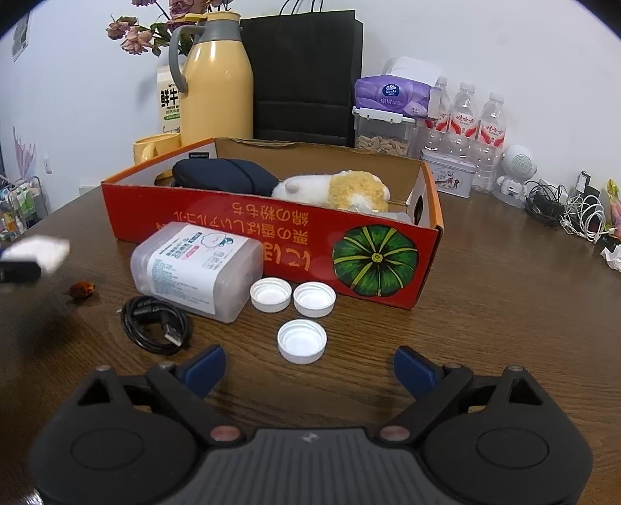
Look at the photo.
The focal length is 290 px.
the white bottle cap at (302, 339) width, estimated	30 mm
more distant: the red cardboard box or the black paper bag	the black paper bag
